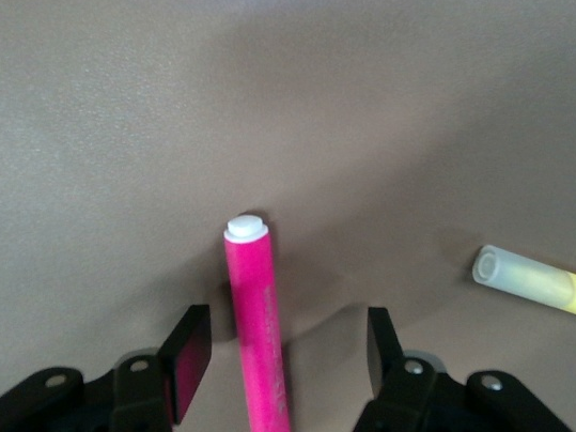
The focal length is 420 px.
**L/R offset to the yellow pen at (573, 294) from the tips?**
11.2 cm to the right

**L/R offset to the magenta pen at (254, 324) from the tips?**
1.2 cm to the left

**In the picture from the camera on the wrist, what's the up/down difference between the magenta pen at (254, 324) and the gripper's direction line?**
0.9 cm up

